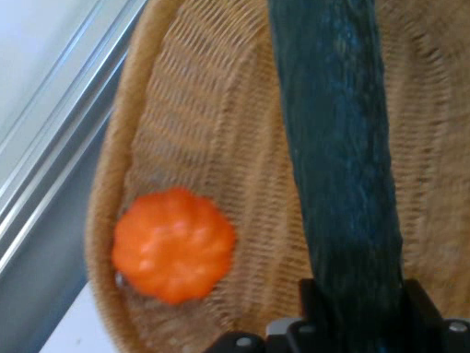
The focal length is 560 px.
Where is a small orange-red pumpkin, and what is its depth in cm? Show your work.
Location: (175, 242)
Edge pixels: (135, 289), (212, 201)
Size in the image = √((212 − 135)² + (289 − 201)²) = 117 px
Real size ≈ 7.9 cm
Distance = focal length × real size ÷ size in the image = 560 × 7.9 ÷ 117 = 37.8 cm
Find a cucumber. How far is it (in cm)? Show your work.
Location: (340, 169)
Edge pixels: (300, 200), (393, 188)
Size in the image = √((393 − 300)² + (200 − 188)²) = 94 px
Real size ≈ 2.7 cm
Distance = focal length × real size ÷ size in the image = 560 × 2.7 ÷ 94 = 16.1 cm
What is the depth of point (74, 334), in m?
0.46
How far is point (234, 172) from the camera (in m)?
0.43
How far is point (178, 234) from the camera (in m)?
0.37
